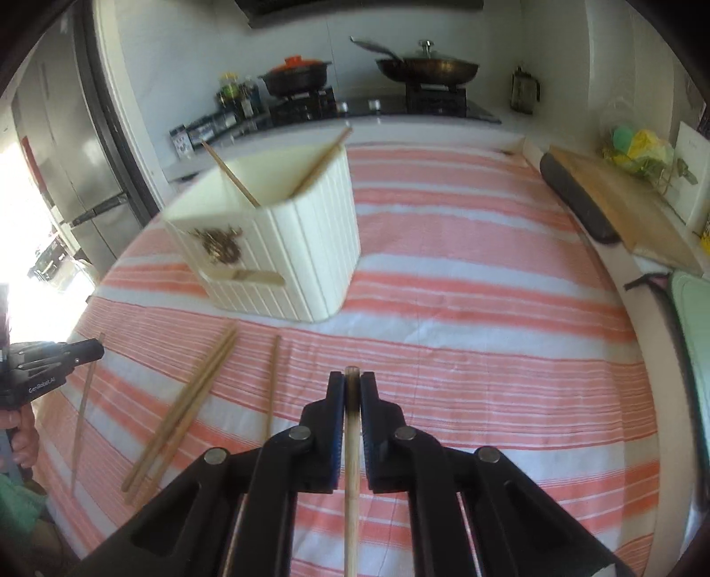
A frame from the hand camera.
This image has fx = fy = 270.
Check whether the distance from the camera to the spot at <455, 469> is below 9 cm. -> yes
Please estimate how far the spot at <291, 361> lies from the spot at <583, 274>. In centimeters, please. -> Approximately 35.2 cm.
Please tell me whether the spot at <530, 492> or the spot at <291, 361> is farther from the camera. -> The spot at <291, 361> is the farther one.
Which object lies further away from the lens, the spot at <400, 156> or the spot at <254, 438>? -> My answer is the spot at <400, 156>.
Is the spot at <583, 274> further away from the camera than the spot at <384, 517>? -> yes
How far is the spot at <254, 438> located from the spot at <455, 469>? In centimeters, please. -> That's roughly 18.0 cm.
